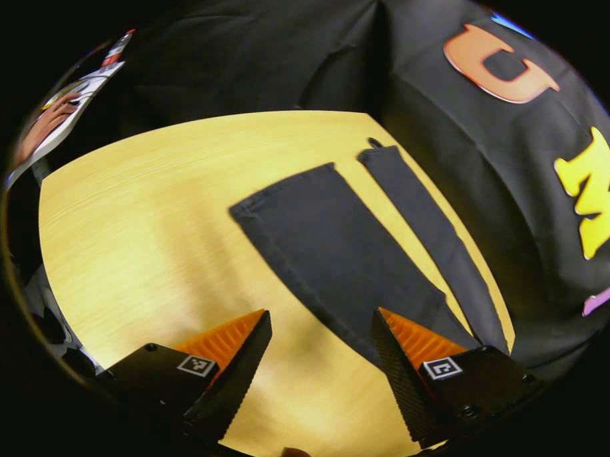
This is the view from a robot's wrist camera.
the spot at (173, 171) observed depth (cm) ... 19
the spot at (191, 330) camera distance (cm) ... 14
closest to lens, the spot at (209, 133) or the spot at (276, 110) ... spot at (209, 133)
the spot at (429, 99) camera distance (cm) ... 40
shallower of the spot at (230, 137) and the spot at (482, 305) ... spot at (230, 137)
